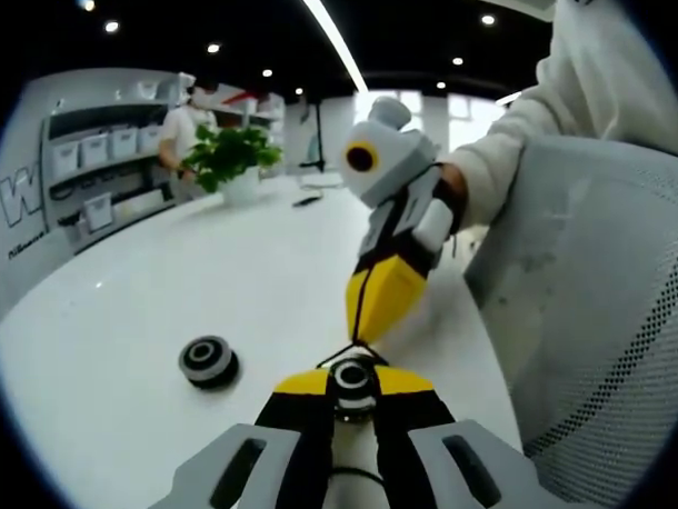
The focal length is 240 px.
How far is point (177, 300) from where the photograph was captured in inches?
8.91

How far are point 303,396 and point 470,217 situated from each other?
8.75 inches

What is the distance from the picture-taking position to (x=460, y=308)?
0.20m

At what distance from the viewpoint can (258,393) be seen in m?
0.13

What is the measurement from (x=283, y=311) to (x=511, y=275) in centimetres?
22.9

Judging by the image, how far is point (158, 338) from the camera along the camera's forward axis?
16.6 cm

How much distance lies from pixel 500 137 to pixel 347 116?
5.34 meters

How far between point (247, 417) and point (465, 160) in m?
0.28

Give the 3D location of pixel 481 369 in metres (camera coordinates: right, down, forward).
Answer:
(0.099, 0.080, 0.128)

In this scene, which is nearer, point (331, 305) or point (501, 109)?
point (331, 305)

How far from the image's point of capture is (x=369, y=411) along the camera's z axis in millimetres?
105

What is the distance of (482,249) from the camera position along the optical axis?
0.804ft

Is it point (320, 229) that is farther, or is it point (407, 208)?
point (320, 229)

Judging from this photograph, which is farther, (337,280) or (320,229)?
(320,229)

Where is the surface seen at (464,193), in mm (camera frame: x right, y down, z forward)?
(117, -58, 195)

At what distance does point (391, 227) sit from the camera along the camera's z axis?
174 mm

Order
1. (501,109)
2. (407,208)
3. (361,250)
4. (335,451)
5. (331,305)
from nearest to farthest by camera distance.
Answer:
1. (335,451)
2. (407,208)
3. (361,250)
4. (331,305)
5. (501,109)

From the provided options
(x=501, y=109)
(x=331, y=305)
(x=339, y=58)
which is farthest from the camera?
(x=501, y=109)

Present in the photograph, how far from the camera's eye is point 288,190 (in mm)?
974

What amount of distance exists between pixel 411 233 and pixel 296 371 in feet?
0.39

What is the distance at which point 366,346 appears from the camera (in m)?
0.12

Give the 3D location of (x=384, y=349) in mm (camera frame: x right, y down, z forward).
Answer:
(32, 69, 160)

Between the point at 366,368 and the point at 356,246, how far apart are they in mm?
236
